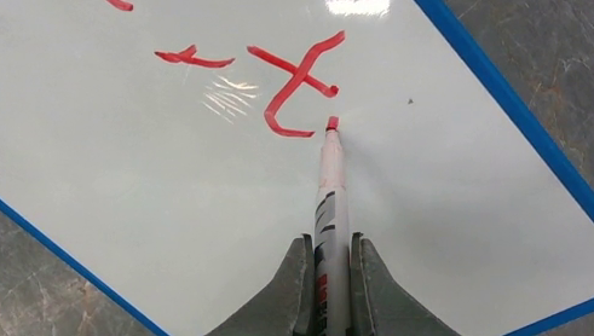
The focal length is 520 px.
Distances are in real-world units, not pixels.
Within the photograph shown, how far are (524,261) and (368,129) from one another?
0.076 m

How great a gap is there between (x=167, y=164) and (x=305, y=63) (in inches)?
3.00

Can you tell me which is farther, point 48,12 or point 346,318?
point 48,12

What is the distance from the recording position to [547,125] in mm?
346

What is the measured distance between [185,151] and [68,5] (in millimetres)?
64

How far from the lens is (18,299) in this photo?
0.282 m

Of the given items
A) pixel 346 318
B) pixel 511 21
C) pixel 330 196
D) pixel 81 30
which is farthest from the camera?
pixel 511 21

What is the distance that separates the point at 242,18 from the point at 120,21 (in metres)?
0.046

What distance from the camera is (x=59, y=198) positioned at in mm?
240

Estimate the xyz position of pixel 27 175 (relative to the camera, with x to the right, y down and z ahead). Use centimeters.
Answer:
(-11.8, 0.4, 24.0)

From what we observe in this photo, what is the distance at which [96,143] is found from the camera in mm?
220

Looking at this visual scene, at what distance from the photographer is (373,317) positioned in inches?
3.41

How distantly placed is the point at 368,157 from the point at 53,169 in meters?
0.139

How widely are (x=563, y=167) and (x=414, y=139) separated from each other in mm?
50

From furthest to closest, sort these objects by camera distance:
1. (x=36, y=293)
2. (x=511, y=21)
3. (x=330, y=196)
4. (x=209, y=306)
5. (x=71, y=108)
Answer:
(x=511, y=21) → (x=36, y=293) → (x=209, y=306) → (x=71, y=108) → (x=330, y=196)

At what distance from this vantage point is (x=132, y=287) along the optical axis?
0.862 feet

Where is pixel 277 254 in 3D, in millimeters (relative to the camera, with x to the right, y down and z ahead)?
(-8, 37, 222)

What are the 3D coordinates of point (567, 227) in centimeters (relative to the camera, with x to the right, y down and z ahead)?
(9.5, 2.1, 17.4)

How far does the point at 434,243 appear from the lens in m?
0.194

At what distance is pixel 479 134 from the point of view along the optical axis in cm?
16.7

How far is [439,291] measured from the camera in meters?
0.205

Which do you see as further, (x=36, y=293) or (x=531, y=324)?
(x=36, y=293)

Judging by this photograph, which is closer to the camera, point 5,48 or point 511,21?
point 5,48
